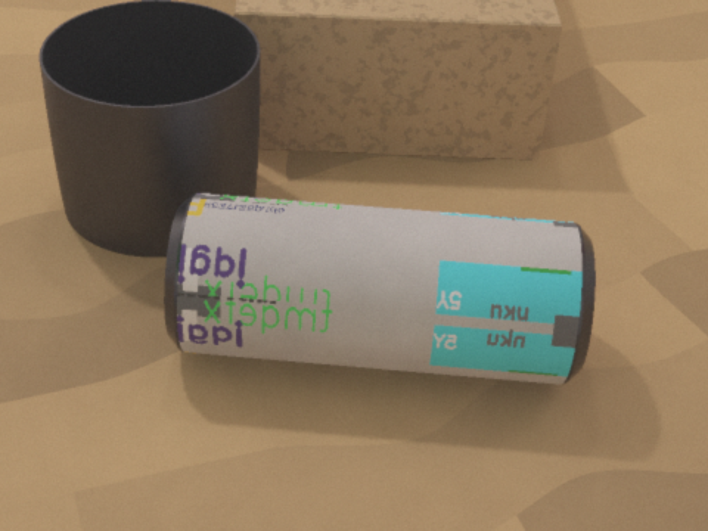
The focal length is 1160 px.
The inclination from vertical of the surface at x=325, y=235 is 75 deg.
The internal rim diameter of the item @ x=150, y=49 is 8 centimetres.
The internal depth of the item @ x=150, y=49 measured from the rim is 6 centimetres.
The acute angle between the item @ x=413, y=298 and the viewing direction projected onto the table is 89 deg.
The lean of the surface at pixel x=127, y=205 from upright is 2 deg.
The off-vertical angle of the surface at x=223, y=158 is 1 deg.
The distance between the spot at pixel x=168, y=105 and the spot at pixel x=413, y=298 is 11 centimetres.
